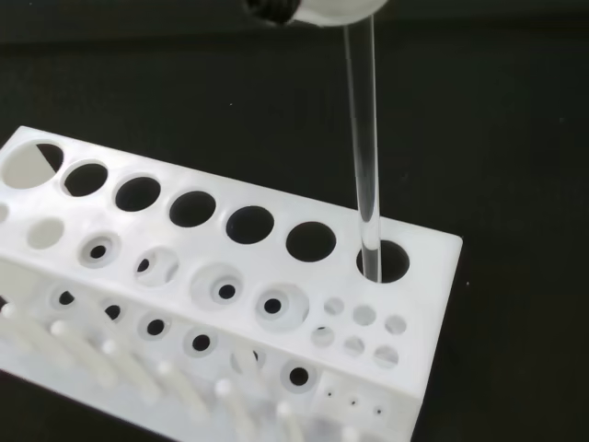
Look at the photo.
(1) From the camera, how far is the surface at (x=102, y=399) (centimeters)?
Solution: 29.4 centimeters.
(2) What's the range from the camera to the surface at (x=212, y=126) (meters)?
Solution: 0.403 meters.
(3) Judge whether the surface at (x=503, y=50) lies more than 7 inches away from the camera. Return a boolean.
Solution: True
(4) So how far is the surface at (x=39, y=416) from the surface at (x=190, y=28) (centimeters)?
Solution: 31.7 centimeters.
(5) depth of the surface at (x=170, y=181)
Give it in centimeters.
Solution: 26.4 centimeters.
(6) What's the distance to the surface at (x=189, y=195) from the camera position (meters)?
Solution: 0.262 meters.
